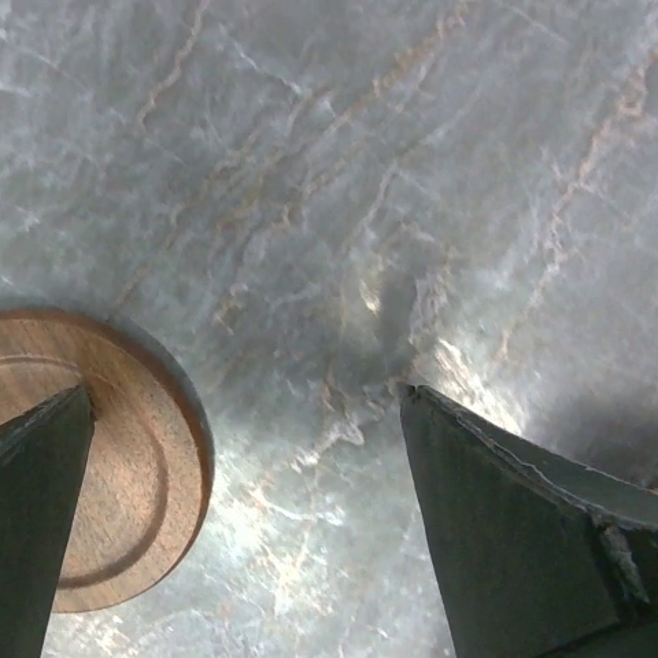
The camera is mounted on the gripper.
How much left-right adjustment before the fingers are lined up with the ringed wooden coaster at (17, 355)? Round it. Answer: left: 6 centimeters
